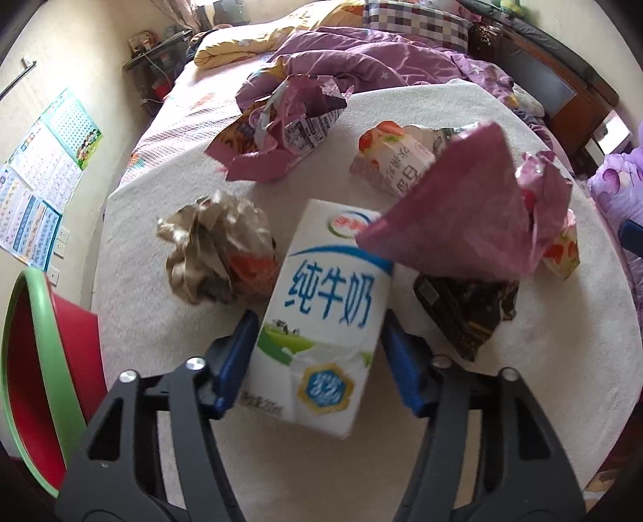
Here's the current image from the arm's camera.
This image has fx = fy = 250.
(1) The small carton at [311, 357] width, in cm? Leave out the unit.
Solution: 4.8
